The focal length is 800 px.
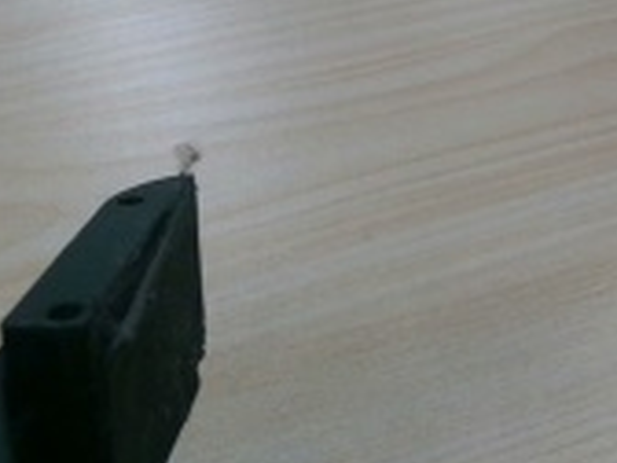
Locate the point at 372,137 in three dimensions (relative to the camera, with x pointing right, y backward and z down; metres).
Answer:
(0.016, -0.195, -0.023)

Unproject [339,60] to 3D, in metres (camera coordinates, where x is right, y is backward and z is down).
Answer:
(0.009, -0.219, -0.048)

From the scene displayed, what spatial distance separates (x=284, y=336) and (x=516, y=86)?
101 millimetres

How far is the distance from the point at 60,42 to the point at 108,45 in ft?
0.046

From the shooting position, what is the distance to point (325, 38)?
0.745ft

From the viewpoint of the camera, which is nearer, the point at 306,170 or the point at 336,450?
the point at 336,450

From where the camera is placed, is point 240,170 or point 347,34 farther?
point 347,34

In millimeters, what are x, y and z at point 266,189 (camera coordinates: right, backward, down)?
(-9, -183, -10)

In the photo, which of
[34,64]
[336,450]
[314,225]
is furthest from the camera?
[34,64]

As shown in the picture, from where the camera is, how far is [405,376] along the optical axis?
147 millimetres

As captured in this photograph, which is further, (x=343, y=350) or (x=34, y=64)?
(x=34, y=64)

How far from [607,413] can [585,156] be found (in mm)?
72

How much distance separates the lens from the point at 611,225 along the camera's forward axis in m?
0.173

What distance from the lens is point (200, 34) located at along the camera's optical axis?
22.9 cm

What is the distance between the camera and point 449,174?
0.607ft

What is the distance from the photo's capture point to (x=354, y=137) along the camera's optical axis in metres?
0.195

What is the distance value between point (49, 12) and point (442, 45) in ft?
0.382

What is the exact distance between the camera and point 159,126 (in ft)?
0.653

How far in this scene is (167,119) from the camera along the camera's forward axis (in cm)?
20.1

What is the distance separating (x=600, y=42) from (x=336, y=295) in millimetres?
122

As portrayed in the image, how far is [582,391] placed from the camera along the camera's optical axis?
143mm

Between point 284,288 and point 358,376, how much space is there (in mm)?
25

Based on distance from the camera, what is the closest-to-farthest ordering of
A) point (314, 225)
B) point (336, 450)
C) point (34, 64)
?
1. point (336, 450)
2. point (314, 225)
3. point (34, 64)
